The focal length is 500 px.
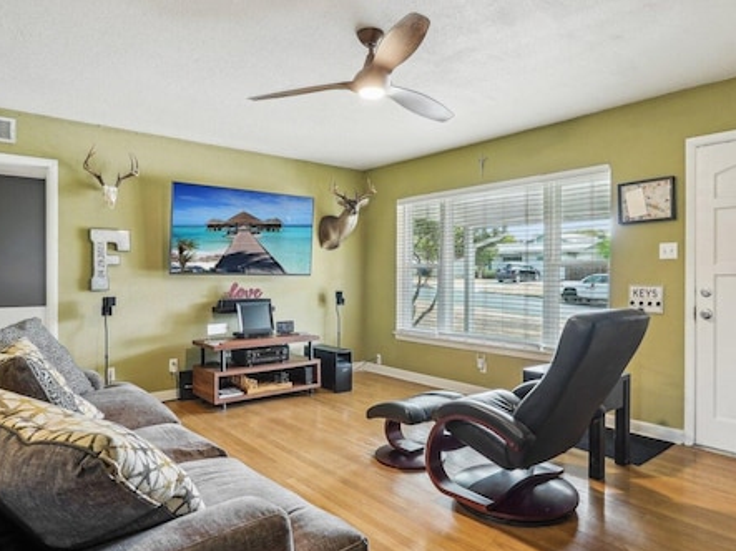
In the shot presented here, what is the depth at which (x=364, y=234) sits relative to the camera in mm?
6231

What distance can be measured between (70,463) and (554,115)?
4.07 m

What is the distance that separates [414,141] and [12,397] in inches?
167

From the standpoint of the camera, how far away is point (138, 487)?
1090 millimetres

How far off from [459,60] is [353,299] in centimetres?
360

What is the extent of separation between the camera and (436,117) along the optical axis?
10.3 ft

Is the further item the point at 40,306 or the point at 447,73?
the point at 40,306

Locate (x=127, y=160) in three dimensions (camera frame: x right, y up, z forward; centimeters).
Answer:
(-219, 105, 457)

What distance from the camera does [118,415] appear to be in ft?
8.18

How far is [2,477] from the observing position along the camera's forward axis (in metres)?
1.01

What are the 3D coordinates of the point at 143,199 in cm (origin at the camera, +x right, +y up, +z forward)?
(-208, 70, 466)

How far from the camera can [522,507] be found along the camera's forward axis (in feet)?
7.99

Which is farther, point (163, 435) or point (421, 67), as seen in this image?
point (421, 67)

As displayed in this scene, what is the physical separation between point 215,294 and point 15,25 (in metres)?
2.88

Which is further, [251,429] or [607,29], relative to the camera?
[251,429]

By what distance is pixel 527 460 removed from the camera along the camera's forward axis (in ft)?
7.59

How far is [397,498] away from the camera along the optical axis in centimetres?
266

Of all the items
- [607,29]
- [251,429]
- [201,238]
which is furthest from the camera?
[201,238]

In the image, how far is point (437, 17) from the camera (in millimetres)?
2526

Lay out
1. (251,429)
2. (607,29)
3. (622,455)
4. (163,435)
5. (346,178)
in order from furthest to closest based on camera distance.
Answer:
(346,178) → (251,429) → (622,455) → (607,29) → (163,435)

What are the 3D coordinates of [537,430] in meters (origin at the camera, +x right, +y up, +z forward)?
(0.79, -0.72, 2.30)

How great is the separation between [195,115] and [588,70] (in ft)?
9.80

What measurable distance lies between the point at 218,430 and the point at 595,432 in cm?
268
